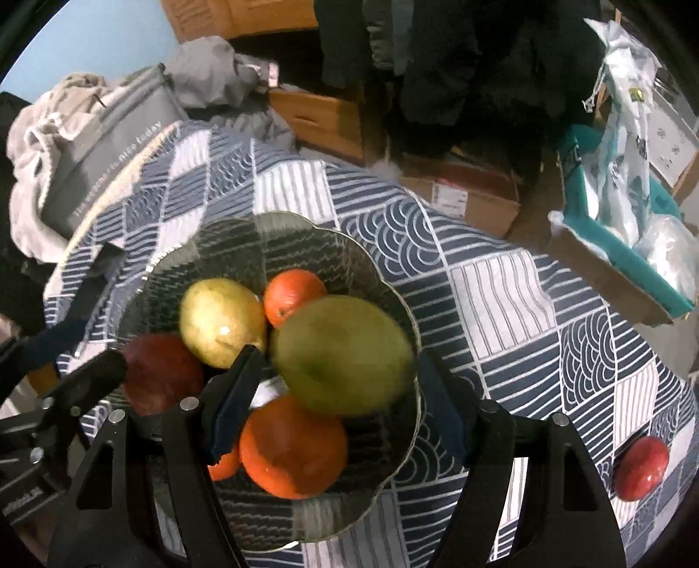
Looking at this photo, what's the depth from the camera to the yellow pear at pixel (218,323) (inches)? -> 6.2
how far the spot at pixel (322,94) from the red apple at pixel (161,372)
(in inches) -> 28.7
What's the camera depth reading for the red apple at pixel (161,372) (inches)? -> 5.8
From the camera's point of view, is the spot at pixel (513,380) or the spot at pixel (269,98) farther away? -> spot at pixel (269,98)
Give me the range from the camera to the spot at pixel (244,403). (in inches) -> 3.5
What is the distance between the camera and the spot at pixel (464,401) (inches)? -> 3.0
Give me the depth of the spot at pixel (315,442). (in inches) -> 4.8
